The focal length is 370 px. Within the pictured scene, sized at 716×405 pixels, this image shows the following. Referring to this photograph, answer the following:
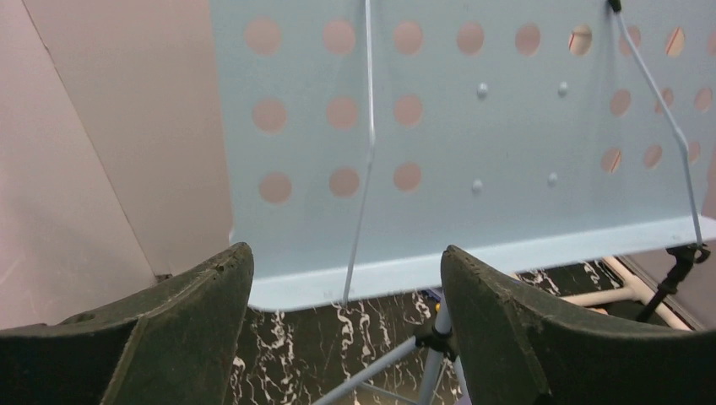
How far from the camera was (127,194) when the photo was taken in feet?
2.398

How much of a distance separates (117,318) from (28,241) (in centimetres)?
54.9

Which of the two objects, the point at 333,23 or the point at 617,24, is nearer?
the point at 333,23

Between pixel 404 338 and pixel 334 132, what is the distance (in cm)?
60.6

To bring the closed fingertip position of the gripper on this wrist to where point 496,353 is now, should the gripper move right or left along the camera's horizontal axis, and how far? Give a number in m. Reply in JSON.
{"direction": "right", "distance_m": 0.040}

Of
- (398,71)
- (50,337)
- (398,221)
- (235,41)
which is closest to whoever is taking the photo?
(50,337)

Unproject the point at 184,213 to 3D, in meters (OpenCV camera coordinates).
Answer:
(-0.358, 0.017, 0.781)

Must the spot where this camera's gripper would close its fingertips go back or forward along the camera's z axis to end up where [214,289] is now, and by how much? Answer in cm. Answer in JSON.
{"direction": "back", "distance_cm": 4.1}

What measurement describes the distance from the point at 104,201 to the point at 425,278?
669 millimetres

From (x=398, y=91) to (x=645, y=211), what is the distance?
0.797ft

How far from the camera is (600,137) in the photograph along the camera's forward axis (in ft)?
0.896

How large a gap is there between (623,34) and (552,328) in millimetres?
285

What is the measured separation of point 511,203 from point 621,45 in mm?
138

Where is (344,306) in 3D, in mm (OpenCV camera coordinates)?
(-14, 218, 789)

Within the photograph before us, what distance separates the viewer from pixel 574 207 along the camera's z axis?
283mm

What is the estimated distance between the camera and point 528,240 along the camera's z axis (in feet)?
0.917

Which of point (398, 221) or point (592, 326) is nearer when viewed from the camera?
point (592, 326)

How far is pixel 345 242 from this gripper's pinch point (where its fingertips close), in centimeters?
8.7

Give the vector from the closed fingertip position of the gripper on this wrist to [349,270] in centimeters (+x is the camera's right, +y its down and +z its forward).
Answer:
(0.1, 2.4, 8.6)

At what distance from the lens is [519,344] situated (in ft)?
0.265

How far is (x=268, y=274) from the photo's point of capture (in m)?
0.231

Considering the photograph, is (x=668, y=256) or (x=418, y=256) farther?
(x=668, y=256)

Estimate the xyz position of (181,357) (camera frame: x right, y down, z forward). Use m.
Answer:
(-0.041, 0.036, 0.087)

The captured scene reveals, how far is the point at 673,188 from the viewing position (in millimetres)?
303

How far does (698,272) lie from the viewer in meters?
0.780

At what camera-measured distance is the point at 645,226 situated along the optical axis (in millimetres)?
301

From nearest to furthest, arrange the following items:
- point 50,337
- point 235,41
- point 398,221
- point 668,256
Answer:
point 50,337 → point 235,41 → point 398,221 → point 668,256
